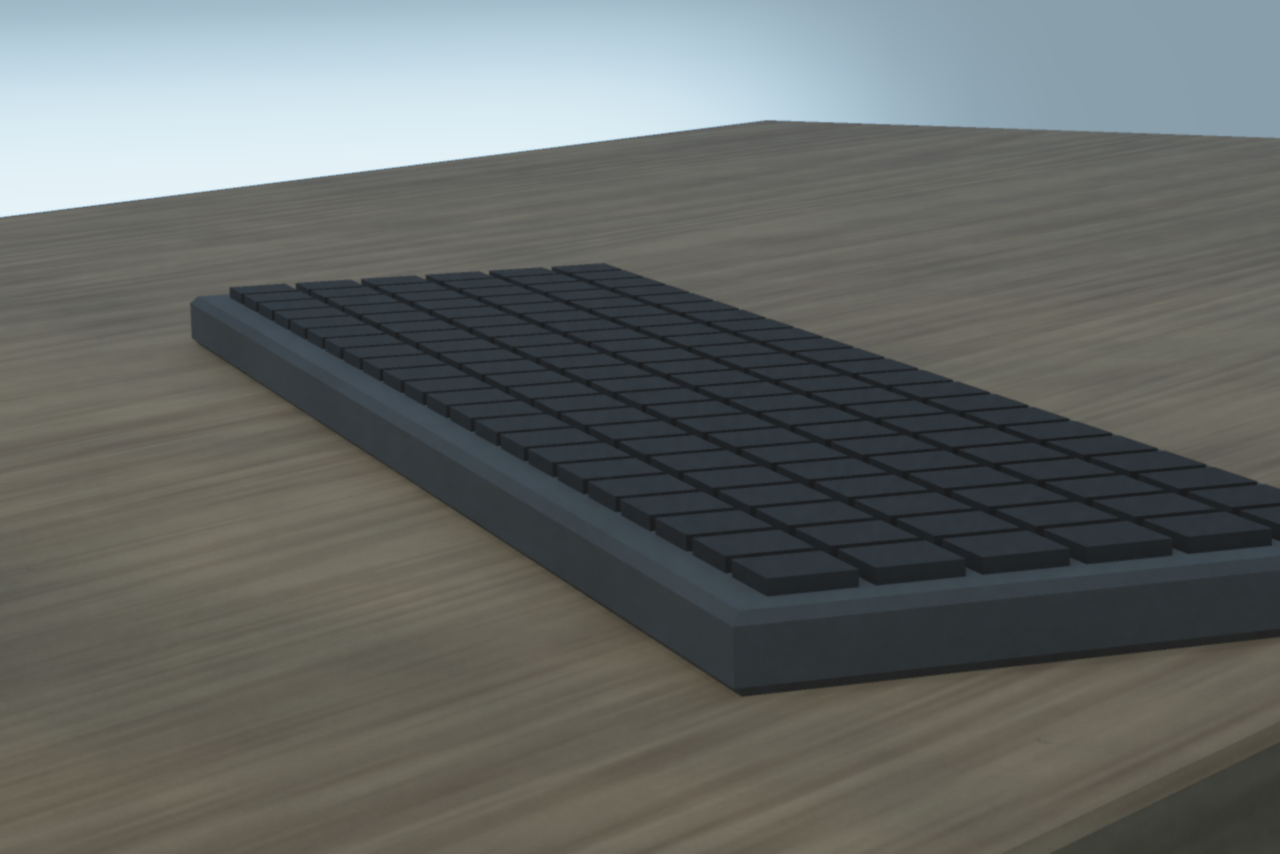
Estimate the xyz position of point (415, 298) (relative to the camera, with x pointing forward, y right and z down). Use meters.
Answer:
(0.868, -0.061, -0.035)

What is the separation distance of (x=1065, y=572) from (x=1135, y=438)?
206 millimetres

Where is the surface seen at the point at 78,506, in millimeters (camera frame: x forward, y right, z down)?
(677, -119, 17)

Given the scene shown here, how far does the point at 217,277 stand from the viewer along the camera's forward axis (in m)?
1.065

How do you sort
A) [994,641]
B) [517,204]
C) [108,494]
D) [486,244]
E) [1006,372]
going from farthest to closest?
1. [517,204]
2. [486,244]
3. [1006,372]
4. [108,494]
5. [994,641]

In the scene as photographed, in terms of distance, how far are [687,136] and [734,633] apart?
109.8 centimetres

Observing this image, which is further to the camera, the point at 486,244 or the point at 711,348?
the point at 486,244

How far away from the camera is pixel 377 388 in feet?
2.413

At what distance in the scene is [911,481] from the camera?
600 mm

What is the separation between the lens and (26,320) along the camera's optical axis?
97.0 centimetres

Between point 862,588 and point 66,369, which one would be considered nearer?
point 862,588

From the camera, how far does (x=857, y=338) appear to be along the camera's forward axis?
0.893 meters

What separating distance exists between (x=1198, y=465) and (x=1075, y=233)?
1.766ft

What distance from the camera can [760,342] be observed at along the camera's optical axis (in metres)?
0.776

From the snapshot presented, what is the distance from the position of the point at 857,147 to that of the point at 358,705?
1020 millimetres

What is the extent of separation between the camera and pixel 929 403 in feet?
2.242

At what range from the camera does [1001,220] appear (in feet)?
3.873
